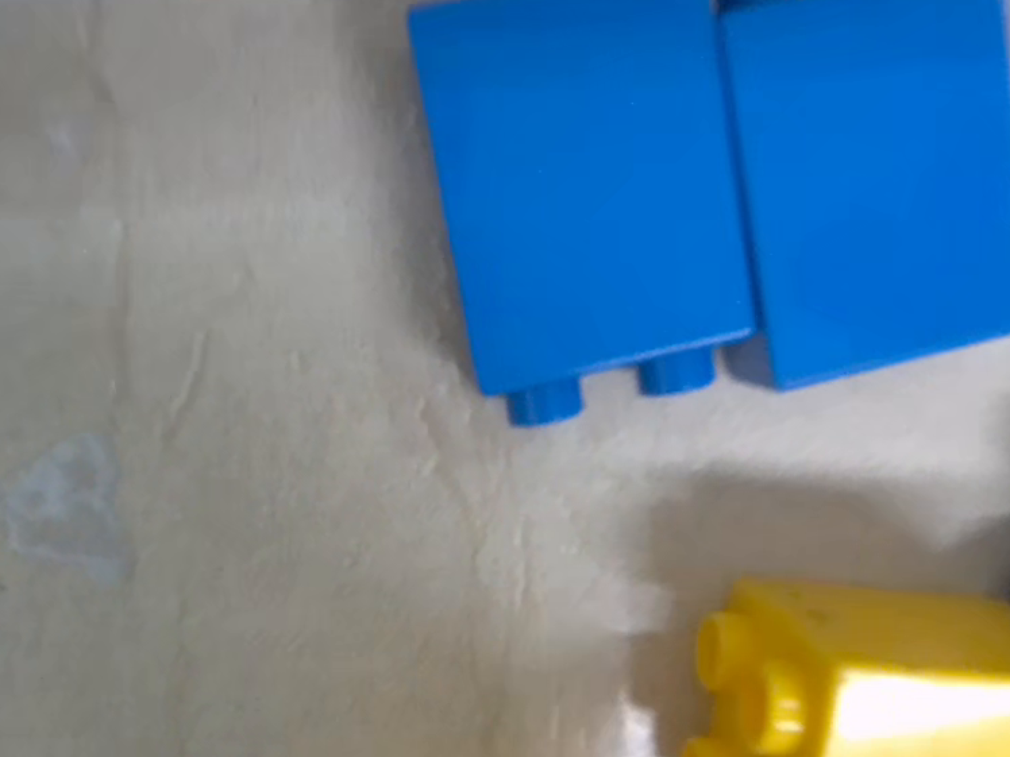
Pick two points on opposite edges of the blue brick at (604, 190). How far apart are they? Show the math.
True size ≈ 3.2 cm
Opposite edges: (447, 221), (735, 166)
Apparent size = √((735 − 447)² + (221 − 166)²) = 293 px
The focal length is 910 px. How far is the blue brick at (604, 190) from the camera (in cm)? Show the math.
Distance = focal length × true size / apparent size = 910 × 3.2 / 293 = 9.9 cm
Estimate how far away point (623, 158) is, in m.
0.098
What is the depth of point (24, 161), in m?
0.106
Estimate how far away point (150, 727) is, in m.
0.118
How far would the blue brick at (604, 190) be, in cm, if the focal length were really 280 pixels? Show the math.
Distance = focal length × true size / apparent size = 280 × 3.2 / 293 = 3.1 cm
